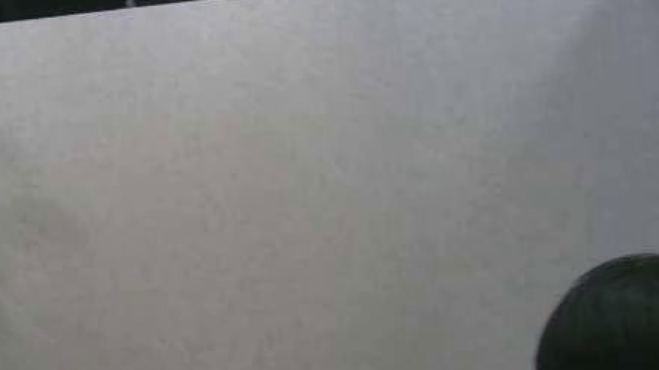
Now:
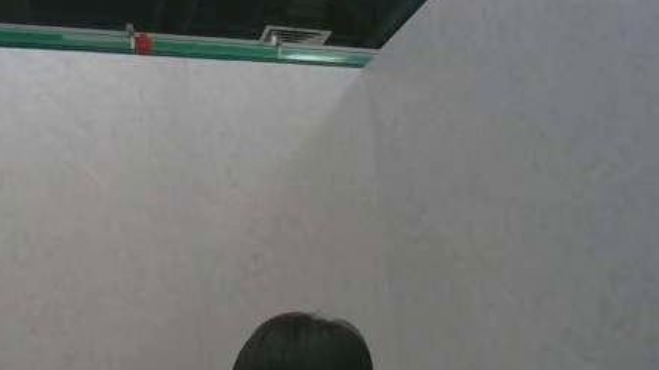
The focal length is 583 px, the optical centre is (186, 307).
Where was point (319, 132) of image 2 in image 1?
[572, 44]
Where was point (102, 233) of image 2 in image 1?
[302, 195]
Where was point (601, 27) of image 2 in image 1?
out of view
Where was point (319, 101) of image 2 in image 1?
[571, 4]
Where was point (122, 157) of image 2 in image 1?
[319, 106]
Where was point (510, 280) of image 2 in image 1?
out of view
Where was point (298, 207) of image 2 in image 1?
[547, 144]
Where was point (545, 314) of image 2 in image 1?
out of view
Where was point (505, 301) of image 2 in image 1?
out of view
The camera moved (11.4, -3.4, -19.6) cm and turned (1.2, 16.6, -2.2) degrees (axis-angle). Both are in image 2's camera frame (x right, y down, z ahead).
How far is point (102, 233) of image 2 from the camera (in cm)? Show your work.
Same point in image 1: (302, 195)
Lens distortion: small
Corrected for the turn = (302, 195) rotated by (-1.2, -16.6, 2.2) degrees = (135, 211)
Disparity in x = 135 - 102 = 33 px
Pixels from centre = 135 - 186 = -51 px
Depth = (focal length · move right - pixels from centre · move ahead) / disparity = (583 · 11.4 - (-51) · (-19.6)) / 33 = (6646.2 - 999.6) / 33 = 5646.6 / 33 = 171.1 cm
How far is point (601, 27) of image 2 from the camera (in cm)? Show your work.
Same point in image 1: out of view, so can't triangulate
Depth by eye ≈ 116.2 cm
